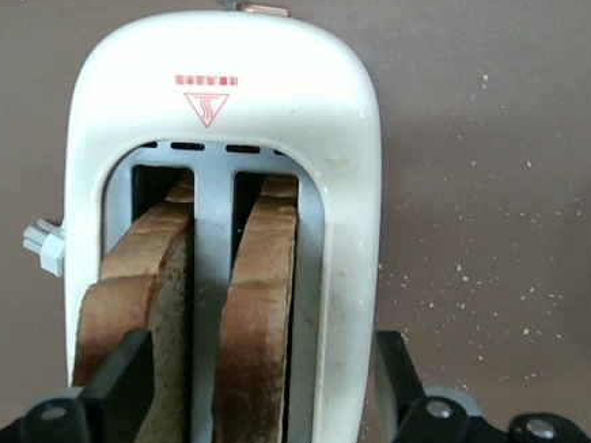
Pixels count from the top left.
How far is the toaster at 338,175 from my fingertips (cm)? 6.8 cm
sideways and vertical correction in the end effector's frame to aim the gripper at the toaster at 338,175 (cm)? right 2.6 cm / up 5.1 cm
